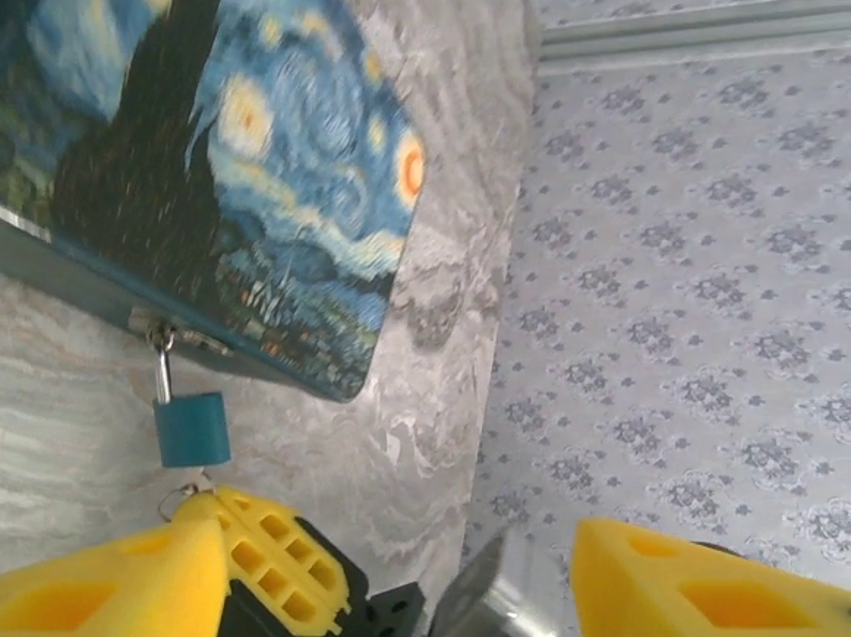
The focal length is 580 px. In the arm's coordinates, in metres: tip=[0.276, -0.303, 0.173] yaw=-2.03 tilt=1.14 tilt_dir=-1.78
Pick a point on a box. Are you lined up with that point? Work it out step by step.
Box: pixel (207, 173)
Where the gripper would land if lowered vertically: left of the picture
Error right in the picture ≈ 0.049 m
Error up in the picture ≈ 0.063 m
Picture right, in the arm's axes = (cos(yaw), sin(yaw)) = (cos(-2.03), sin(-2.03)) = (-0.443, -0.896)
Picture up, in the arm's axes = (-sin(yaw), cos(yaw)) = (0.896, -0.443)
Move = error right × picture right + error up × picture up = 0.049 × (-0.443, -0.896) + 0.063 × (0.896, -0.443) = (0.035, -0.072) m
Target = tip + move = (0.276, -0.303) + (0.035, -0.072) = (0.311, -0.375) m
Length of the move = √(0.035² + (-0.072)²) = 0.080 m
Lined up (within 0.02 m)? 0.080 ≥ 0.02, so no
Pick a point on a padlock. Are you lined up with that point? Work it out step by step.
Padlock: pixel (192, 429)
Where the gripper would land if lowered vertically: left of the picture
Error right in the picture ≈ 0.054 m
Error up in the picture ≈ -0.017 m
Picture right, in the arm's axes = (cos(yaw), sin(yaw)) = (cos(-2.03), sin(-2.03)) = (-0.443, -0.896)
Picture up, in the arm's axes = (-sin(yaw), cos(yaw)) = (0.896, -0.443)
Move = error right × picture right + error up × picture up = 0.054 × (-0.443, -0.896) + (-0.017) × (0.896, -0.443) = (-0.039, -0.041) m
Target = tip + move = (0.276, -0.303) + (-0.039, -0.041) = (0.237, -0.344) m
Length of the move = √((-0.039)² + (-0.041)²) = 0.057 m
Lined up (within 0.02 m)? 0.057 ≥ 0.02, so no
